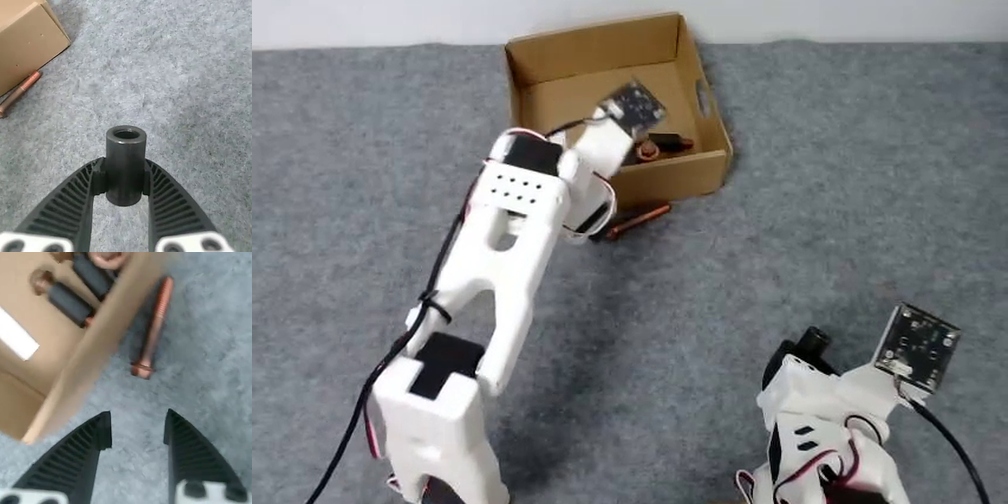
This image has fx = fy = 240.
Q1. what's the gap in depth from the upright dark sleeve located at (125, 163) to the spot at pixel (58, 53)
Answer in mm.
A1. 191

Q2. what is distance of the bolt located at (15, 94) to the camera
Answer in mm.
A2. 294

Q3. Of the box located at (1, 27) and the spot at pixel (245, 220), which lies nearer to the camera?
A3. spot at pixel (245, 220)

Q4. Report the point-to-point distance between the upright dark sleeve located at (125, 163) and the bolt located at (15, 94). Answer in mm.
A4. 230

